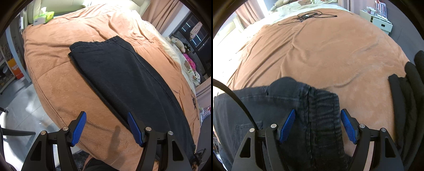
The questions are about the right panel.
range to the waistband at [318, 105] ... 11.6 centimetres.
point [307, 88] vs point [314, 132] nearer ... Point [314, 132].
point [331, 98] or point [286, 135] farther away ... Point [331, 98].
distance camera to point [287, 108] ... 12.5 centimetres.
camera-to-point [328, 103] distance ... 11.6 centimetres.
